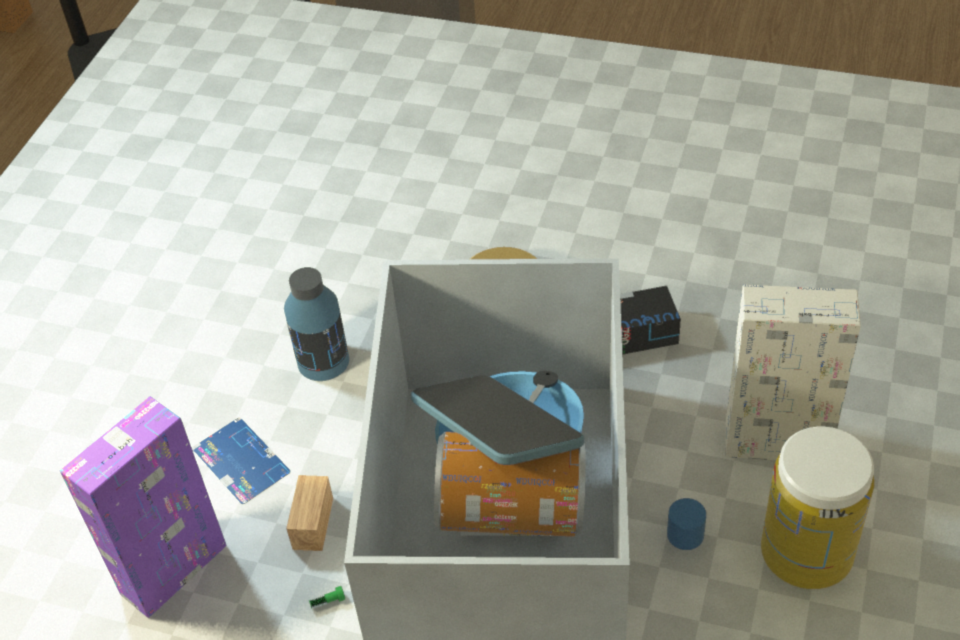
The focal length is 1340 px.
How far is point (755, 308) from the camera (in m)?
1.069
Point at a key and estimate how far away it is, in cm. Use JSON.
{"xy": [543, 383], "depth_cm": 112.3}
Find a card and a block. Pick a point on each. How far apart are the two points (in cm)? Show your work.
Card: pixel (241, 460), depth: about 122.5 cm
Block: pixel (310, 513), depth: about 114.3 cm
Gap in the image plane: about 8.2 cm
Depth gap = 122.5 - 114.3 = 8.2 cm
Total distance = sqrt(gap in the image plane^2 + depth gap^2) = sqrt(8.2^2 + 8.2^2) = 11.6 cm
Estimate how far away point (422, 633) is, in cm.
101.7
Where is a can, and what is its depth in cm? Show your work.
Pixel: (507, 491)
Edge pixels: (435, 480), (584, 487)
Span in pixels = sqrt((584 - 435)^2 + (487 - 480)^2) = 149 px
True span: about 10.9 cm
Depth = focal length * true span / span in pixels = 1340 * 10.9 / 149 = 98.0 cm
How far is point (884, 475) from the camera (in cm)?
117.5
